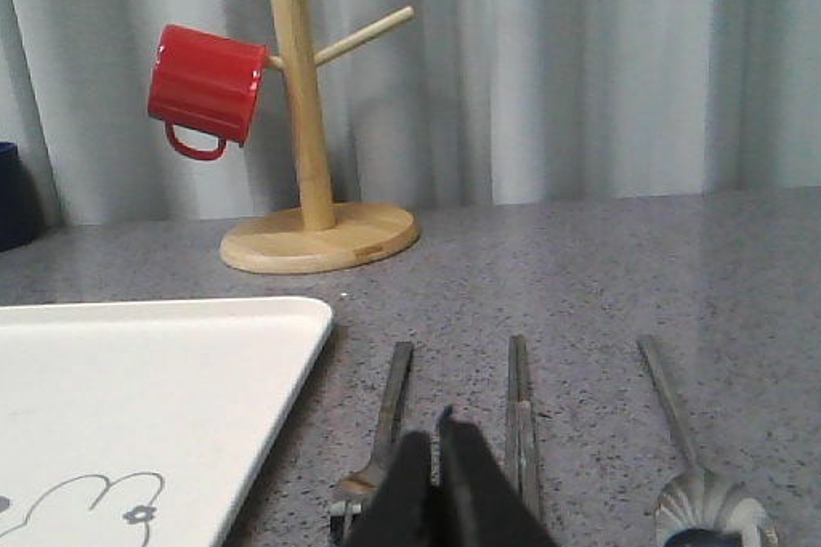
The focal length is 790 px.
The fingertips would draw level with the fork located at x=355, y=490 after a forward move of 136 millimeters.
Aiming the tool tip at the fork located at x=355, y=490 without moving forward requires 29 millimeters to the left and 99 millimeters down.
